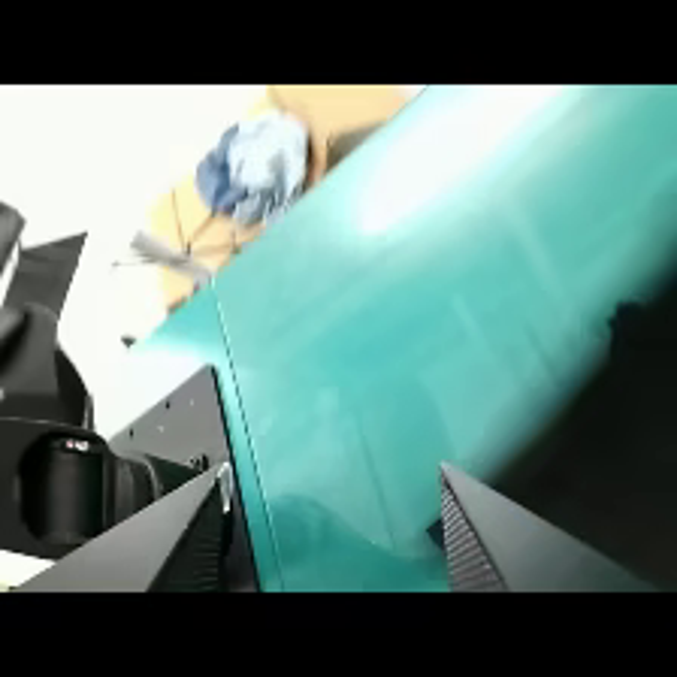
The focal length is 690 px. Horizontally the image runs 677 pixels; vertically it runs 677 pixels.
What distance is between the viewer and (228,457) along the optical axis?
1.707ft

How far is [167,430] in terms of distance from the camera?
586 millimetres

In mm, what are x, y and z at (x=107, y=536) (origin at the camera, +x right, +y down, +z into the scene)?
(-34, 29, 127)

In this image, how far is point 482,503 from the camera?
138 mm

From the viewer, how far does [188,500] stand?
0.469 feet

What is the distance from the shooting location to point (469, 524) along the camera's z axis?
136 mm

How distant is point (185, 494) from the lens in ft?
0.479

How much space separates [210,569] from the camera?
153mm

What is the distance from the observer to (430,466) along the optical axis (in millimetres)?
392

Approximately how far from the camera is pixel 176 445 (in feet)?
1.869

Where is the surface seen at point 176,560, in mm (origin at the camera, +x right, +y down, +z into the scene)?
(-22, 34, 129)

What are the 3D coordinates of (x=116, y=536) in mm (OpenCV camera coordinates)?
(-32, 29, 126)
